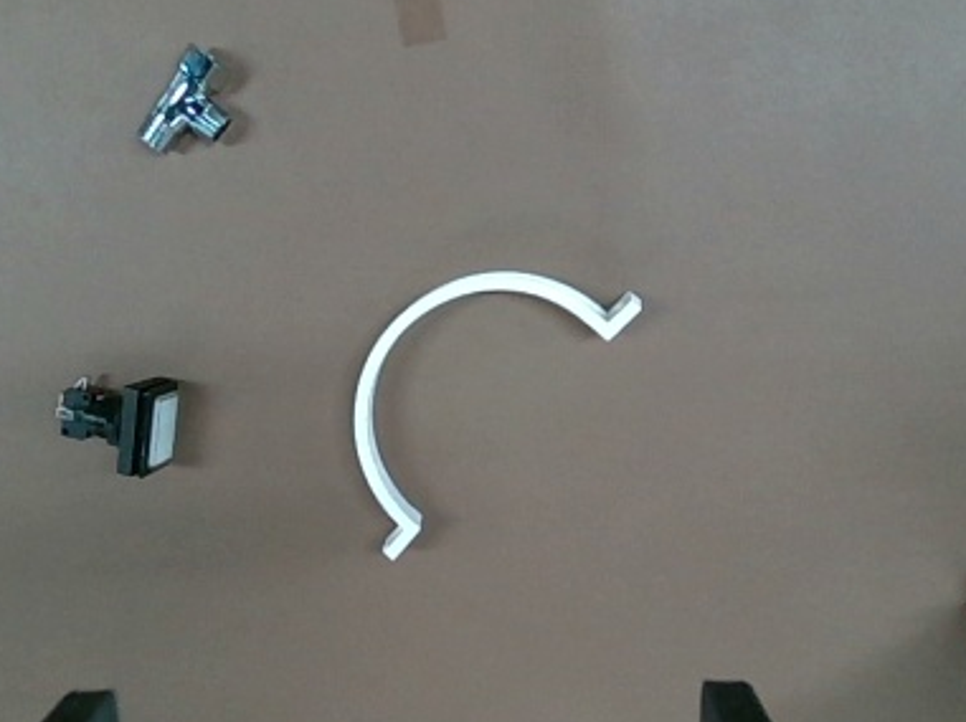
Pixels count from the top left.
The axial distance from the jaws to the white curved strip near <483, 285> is 37.5 centimetres.
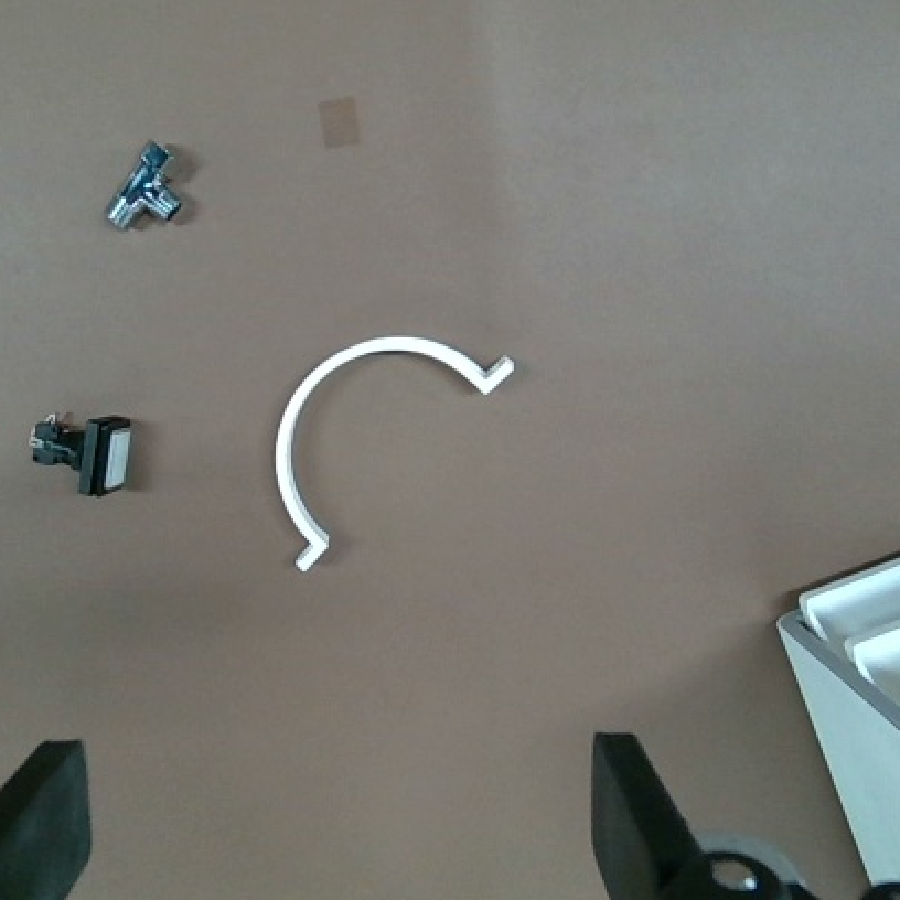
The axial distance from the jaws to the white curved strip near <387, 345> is 41.1 centimetres.
